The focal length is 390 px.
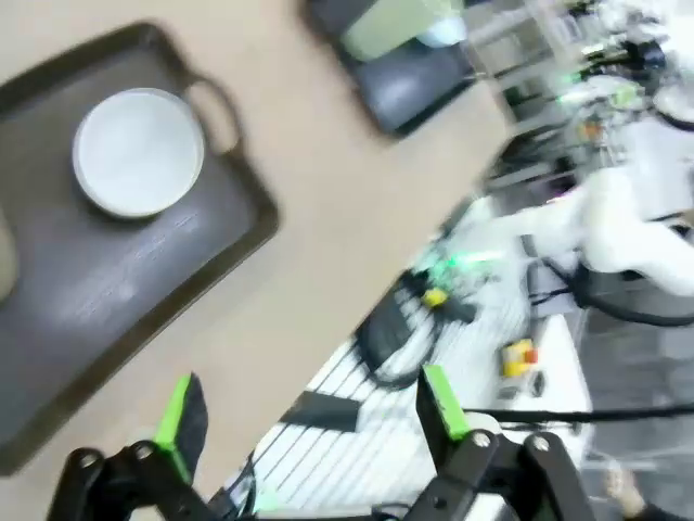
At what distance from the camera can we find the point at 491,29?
1.782 meters

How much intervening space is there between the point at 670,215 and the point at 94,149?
2401 millimetres

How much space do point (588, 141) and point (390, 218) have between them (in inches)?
79.13

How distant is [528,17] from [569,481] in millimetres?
2275

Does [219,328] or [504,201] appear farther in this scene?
[504,201]

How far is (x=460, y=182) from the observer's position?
0.678 metres

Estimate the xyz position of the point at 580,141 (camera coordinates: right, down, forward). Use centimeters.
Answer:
(135.3, -71.1, 183.7)

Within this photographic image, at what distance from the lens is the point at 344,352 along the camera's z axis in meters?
0.650

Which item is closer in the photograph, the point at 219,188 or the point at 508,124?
the point at 219,188

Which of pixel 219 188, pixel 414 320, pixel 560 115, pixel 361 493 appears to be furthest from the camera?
pixel 560 115

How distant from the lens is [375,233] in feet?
1.742

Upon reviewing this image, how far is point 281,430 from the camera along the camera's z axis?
548 millimetres

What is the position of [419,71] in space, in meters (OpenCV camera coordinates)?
(0.146, -0.359, 0.645)

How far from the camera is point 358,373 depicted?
65.7 cm

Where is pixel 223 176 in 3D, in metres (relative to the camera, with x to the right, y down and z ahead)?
(-0.123, -0.099, 0.401)

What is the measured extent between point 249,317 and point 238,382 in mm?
69

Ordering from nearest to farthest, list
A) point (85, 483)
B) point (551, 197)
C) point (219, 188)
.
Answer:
point (85, 483)
point (219, 188)
point (551, 197)

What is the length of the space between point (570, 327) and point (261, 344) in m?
3.569

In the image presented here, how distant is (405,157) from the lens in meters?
0.589

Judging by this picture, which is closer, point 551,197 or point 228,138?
point 228,138

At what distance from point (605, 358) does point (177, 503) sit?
3.854 m

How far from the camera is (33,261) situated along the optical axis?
0.894ft

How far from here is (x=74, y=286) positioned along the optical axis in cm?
29.5
